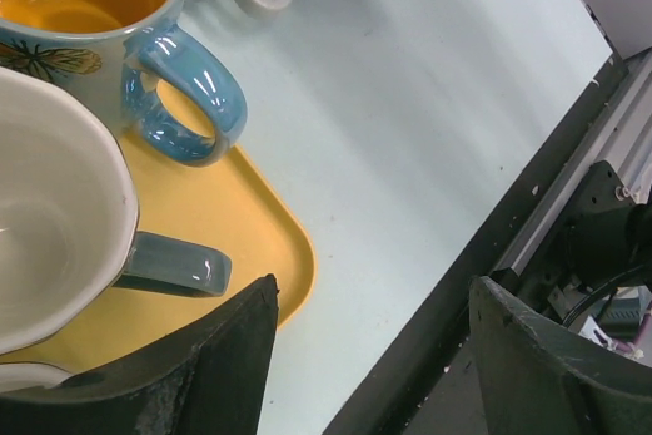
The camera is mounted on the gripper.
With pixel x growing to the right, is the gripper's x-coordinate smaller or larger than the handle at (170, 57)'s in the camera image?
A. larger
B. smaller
A

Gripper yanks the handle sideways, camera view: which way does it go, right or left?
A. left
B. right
B

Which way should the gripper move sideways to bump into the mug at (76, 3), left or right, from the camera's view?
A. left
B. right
A

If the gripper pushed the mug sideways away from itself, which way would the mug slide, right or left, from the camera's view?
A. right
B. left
B

